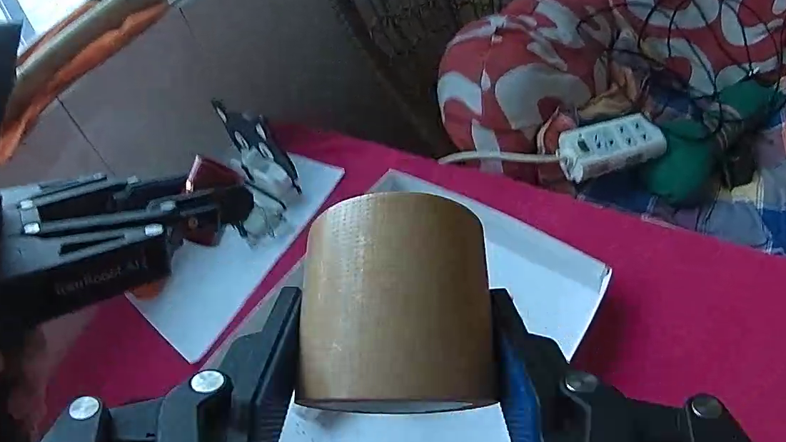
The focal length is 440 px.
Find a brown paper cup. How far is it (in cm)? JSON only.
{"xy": [394, 307], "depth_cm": 8.8}
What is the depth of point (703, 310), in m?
0.31
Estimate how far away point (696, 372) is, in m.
0.28
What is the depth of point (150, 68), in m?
0.48
